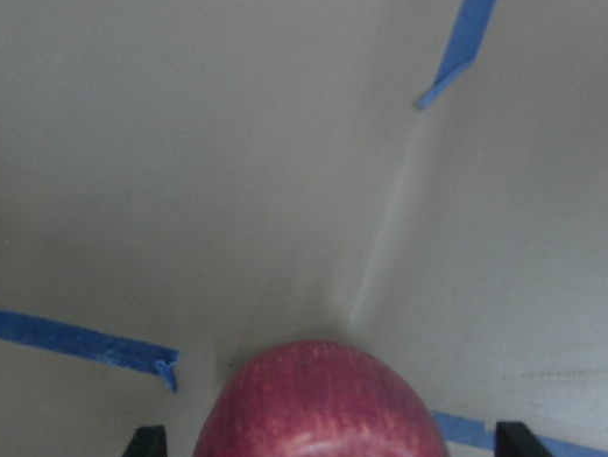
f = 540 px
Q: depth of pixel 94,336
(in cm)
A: The depth is 16.7 cm.
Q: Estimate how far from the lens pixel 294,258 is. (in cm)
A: 17.1 cm.
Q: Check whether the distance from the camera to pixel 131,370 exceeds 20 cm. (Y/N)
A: N
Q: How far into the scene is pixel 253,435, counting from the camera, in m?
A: It's 0.132 m away.
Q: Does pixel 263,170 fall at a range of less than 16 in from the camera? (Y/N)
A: Y
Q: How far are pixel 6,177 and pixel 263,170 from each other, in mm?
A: I'd say 75 mm.
